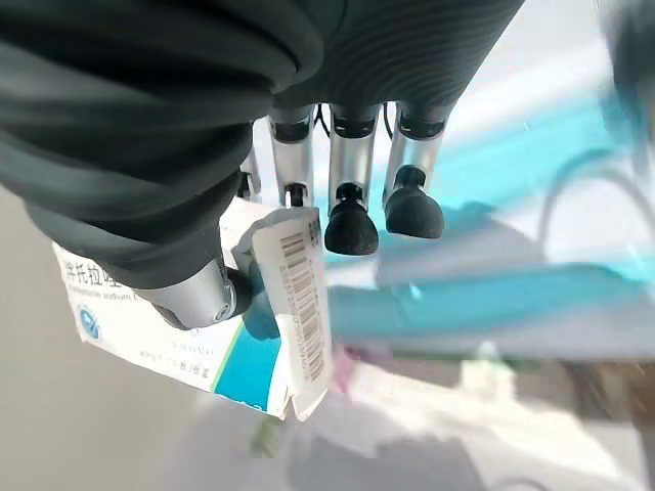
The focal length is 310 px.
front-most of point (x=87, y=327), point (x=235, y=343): Point (x=235, y=343).
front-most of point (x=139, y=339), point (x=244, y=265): Point (x=244, y=265).
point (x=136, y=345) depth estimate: 12.0 cm.
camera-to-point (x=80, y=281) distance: 12.6 cm.
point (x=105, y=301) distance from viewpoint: 12.3 cm.
